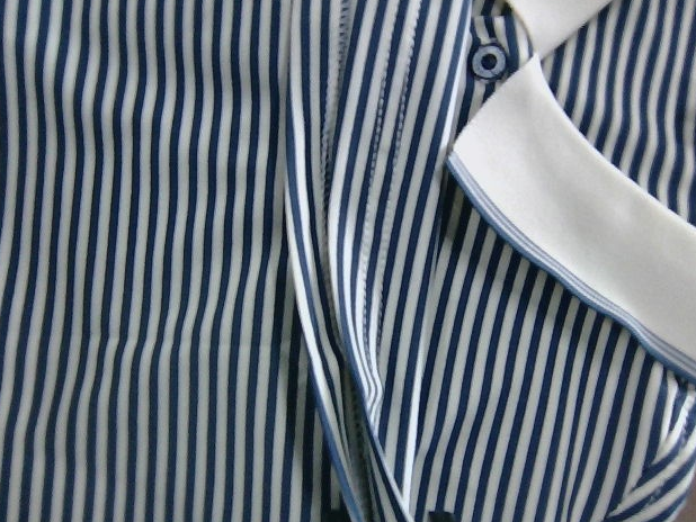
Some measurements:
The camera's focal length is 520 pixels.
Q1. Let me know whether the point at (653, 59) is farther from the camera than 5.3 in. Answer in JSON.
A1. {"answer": true}

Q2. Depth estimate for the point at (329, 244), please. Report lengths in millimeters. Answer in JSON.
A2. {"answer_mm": 155}

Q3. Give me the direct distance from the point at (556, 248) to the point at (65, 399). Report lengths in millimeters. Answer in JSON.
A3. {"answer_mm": 157}

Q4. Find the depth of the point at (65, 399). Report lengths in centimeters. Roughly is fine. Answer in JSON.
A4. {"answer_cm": 16}

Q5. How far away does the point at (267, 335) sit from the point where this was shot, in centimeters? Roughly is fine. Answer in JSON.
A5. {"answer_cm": 16}

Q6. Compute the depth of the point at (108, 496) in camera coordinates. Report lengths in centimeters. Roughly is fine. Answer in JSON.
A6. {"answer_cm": 16}

